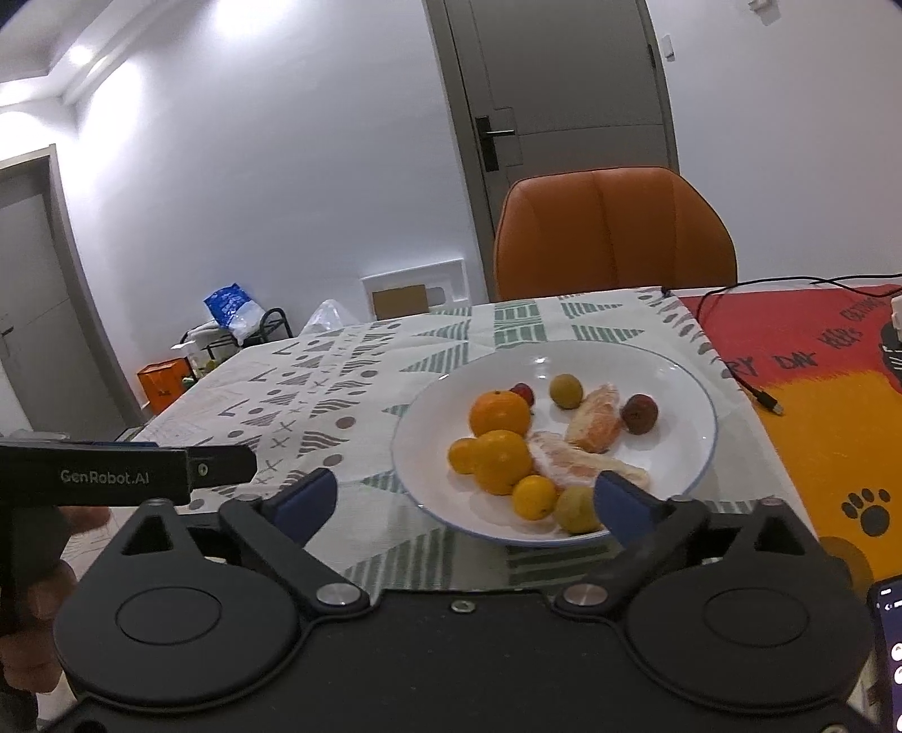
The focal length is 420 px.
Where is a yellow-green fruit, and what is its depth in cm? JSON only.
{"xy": [565, 388], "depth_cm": 31.7}
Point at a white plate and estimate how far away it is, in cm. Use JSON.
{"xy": [677, 449], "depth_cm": 23.4}
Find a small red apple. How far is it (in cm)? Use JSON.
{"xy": [524, 390], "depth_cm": 32.1}
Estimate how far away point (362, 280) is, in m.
1.860
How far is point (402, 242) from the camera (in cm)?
177.3
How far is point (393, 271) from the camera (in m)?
1.835
